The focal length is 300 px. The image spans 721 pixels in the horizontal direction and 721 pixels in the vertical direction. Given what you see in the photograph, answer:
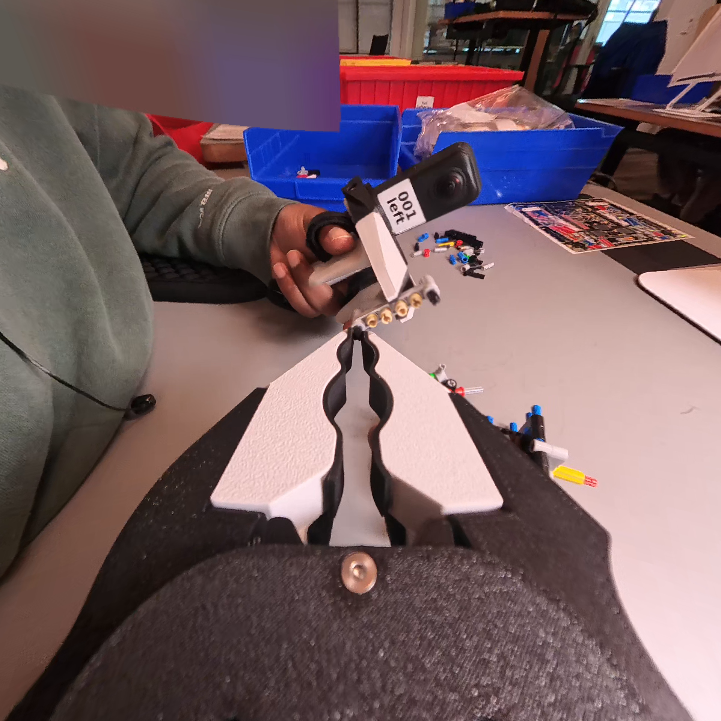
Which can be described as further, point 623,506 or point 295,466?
point 623,506

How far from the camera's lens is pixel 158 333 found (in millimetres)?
279

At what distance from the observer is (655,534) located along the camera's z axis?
0.546 feet

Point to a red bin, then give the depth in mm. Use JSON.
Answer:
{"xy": [421, 83], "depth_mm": 651}

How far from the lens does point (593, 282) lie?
34.4 cm

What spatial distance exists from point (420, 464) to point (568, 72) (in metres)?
4.864

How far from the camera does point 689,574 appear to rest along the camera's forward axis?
15.3 centimetres

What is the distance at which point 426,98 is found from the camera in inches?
26.43

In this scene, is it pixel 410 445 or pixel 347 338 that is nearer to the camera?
pixel 410 445

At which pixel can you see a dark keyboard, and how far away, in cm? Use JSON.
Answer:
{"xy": [195, 277], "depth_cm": 30.8}

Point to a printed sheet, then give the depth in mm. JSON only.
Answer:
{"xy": [597, 224], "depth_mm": 455}

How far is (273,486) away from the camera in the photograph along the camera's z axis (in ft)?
0.219

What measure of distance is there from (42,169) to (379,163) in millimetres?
591

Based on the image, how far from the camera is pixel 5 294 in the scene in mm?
147

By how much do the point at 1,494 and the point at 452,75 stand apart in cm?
91.6

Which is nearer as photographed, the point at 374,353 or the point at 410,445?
the point at 410,445

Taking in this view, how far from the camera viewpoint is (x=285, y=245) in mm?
253

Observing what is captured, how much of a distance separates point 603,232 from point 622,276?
127 millimetres

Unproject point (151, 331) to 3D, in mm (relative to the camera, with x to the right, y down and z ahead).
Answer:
(-169, -23, 245)

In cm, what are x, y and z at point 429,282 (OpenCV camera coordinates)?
(3.3, -3.7, 14.4)
